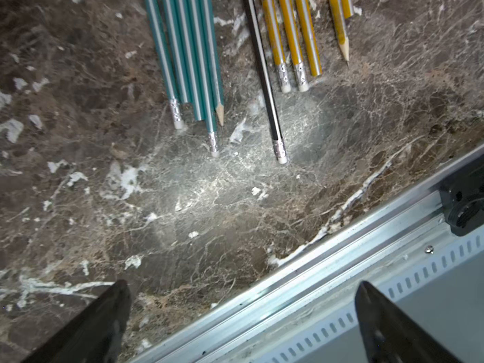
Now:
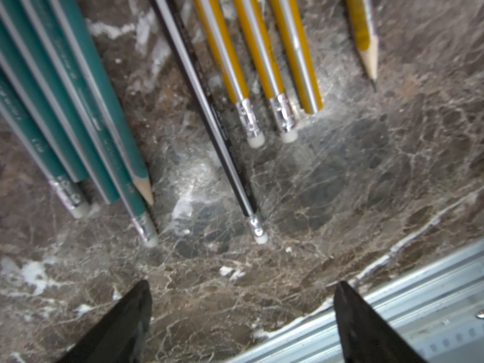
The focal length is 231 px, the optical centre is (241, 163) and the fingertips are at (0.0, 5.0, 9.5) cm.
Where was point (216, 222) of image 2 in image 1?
[255, 147]
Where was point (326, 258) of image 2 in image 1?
[322, 188]
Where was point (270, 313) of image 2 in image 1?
[282, 238]
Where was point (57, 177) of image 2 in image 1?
[175, 98]
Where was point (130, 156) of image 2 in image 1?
[220, 89]
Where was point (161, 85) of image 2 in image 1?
[240, 53]
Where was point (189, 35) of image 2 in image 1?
[259, 28]
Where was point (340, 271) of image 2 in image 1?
[331, 200]
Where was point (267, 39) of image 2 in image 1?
[296, 34]
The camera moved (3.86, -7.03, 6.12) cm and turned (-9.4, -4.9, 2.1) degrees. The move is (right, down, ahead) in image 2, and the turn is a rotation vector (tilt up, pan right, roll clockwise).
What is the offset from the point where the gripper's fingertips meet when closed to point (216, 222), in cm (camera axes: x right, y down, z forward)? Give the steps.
Match in image 1: (255, 147)
Lens distortion: small
With the camera's turn undone = (255, 147) rotated by (9.4, 4.9, -2.1) degrees = (274, 107)
Parallax in y = 107 − 222 = -115 px
Pixels from centre = 107 − 163 = -56 px
Depth = (focal length × move down − pixels from centre × move ahead) ÷ parallax = (231 × (-7.03) − (-56) × 6.12) ÷ (-115) = (-1623.93 − (-342.72)) ÷ (-115) = -1281.21 ÷ (-115) = 11.1 cm
Right of the camera ≈ -1.2 cm
Down from the camera ≈ 2.6 cm
From the fingertips = (right, down, depth) − fingertips = (-1.2, 2.6, 11.1) − (0.0, 5.0, 9.5) = (-1.2, -2.4, 1.6) cm
Between the fingers? no
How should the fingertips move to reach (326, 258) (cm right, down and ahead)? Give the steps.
Match in image 1: (322, 188)
Lens distortion: small
With the camera's turn undone = (322, 188) rotated by (9.4, 4.9, -2.1) degrees = (345, 147)
Parallax in y = 147 − 258 = -111 px
Pixels from centre = 147 − 163 = -16 px
Depth = (focal length × move down − pixels from centre × move ahead) ÷ parallax = (231 × (-7.03) − (-16) × 6.12) ÷ (-111) = (-1623.93 − (-97.92)) ÷ (-111) = -1526.01 ÷ (-111) = 13.7 cm
Right of the camera ≈ 5.1 cm
Down from the camera ≈ 5.3 cm
From the fingertips = (right, down, depth) − fingertips = (5.1, 5.3, 13.7) − (0.0, 5.0, 9.5) = (5.1, 0.3, 4.2) cm
Between the fingers? no
